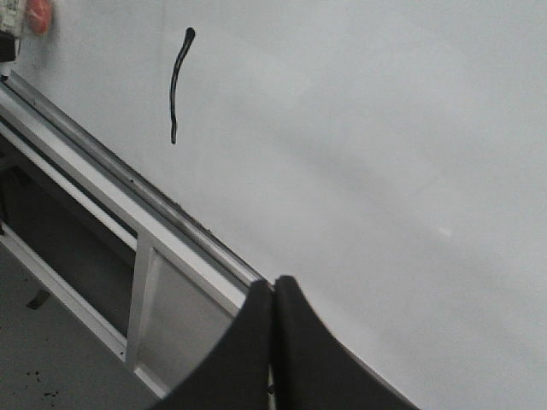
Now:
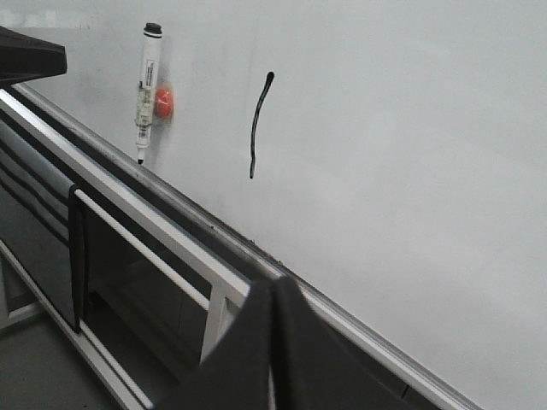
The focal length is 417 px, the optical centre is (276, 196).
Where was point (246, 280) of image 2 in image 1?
[174, 235]
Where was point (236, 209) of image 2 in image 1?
[158, 170]
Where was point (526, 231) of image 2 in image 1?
[461, 269]
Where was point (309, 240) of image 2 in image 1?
[241, 220]
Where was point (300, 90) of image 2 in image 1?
[230, 62]
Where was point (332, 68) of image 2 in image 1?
[271, 47]
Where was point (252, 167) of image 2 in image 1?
[173, 133]
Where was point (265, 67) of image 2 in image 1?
[183, 18]
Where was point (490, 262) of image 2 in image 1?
[421, 284]
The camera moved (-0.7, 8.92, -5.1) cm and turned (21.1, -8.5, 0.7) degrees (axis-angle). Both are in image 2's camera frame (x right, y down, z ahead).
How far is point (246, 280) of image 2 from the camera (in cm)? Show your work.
Same point in image 1: (174, 235)
Lens distortion: small
With the camera's turn undone = (174, 235) rotated by (-21.1, 8.5, -0.7) degrees = (232, 401)
Shift in y = 401 - 280 = 121 px
Pixels from centre = 401 - 196 = 205 px
Depth = (focal length · move down - pixels from centre · move ahead) / shift = (417 · 8.92 - 205 · (-5.1)) / 121 = (3719.64 - (-1045.5)) / 121 = 4765.14 / 121 = 39.4 cm
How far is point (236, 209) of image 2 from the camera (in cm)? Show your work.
Same point in image 1: (158, 170)
Lens distortion: small
With the camera's turn undone = (158, 170) rotated by (-21.1, 8.5, -0.7) degrees = (220, 328)
Shift in y = 328 - 209 = 119 px
Pixels from centre = 328 - 196 = 132 px
Depth = (focal length · move down - pixels from centre · move ahead) / shift = (417 · 8.92 - 132 · (-5.1)) / 119 = (3719.64 - (-673.2)) / 119 = 4392.84 / 119 = 36.9 cm
